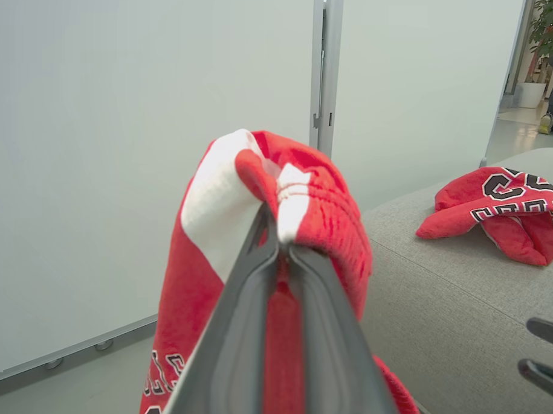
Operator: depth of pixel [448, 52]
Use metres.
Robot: 0.922 metres
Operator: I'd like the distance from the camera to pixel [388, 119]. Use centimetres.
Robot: 88.1 centimetres
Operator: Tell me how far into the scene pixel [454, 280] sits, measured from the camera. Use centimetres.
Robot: 41.4 centimetres
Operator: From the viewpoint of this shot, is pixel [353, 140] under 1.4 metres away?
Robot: yes
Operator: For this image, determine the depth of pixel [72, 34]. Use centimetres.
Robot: 41.6 centimetres
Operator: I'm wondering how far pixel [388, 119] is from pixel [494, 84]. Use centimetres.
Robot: 65.5 centimetres
